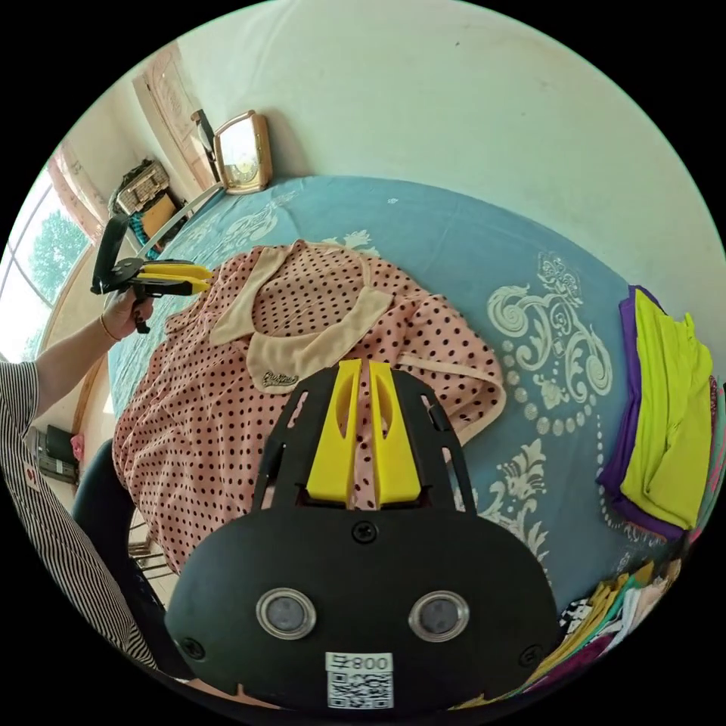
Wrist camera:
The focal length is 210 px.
**Question:** depth of the spot at [392, 442]
[mm] Reply in plain English.
**Answer:** In camera coordinates, the spot at [392, 442] has a depth of 75 mm.

**Question:** how far the spot at [225, 249] from the spot at [311, 480]
[mm] Reply in plain English.
**Answer:** The direct distance between the spot at [225, 249] and the spot at [311, 480] works out to 708 mm.

**Question:** Distance between the spot at [295, 202] and the spot at [392, 442] please
[mm] Reply in plain English.
**Answer:** Between the spot at [295, 202] and the spot at [392, 442], the distance is 743 mm.

**Question:** Distance of the spot at [295, 202] from the lens? [mm] Reply in plain English.
**Answer:** The estimated depth of the spot at [295, 202] from the camera is 520 mm.

